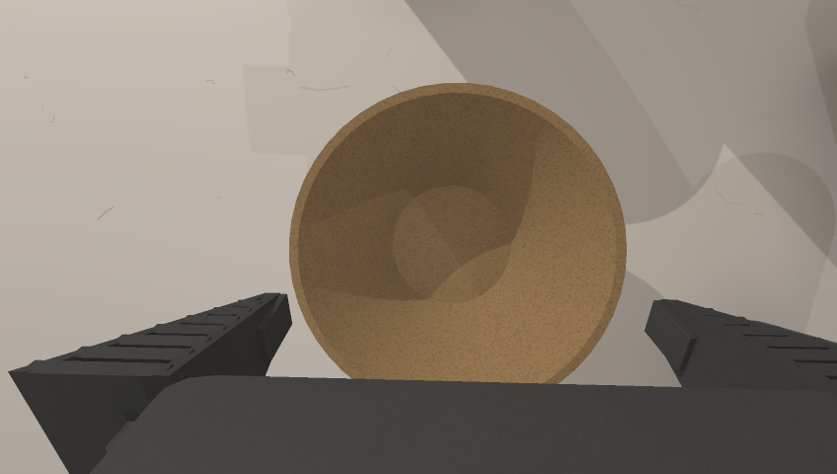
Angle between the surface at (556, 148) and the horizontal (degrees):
51
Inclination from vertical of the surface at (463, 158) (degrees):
42
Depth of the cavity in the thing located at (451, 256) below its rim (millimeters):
40
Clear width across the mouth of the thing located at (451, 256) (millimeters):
131
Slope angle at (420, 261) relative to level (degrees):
0
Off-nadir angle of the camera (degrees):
7
